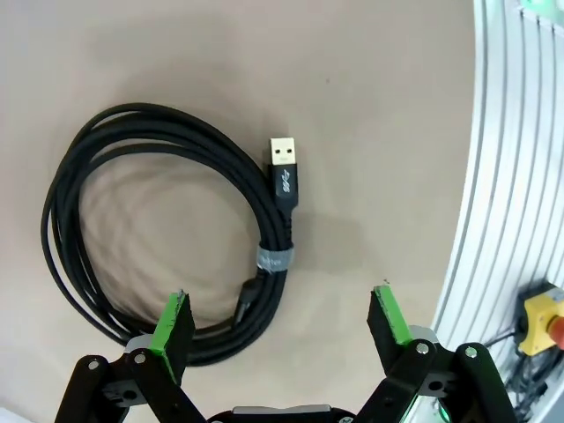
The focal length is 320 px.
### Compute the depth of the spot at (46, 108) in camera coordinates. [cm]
15.1 centimeters

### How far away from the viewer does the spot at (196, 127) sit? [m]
0.143 meters

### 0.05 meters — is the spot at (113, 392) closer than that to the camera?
No

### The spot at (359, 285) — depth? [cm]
18.5 centimeters

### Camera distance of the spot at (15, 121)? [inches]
6.0 inches

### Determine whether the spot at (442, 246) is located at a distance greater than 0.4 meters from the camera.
No

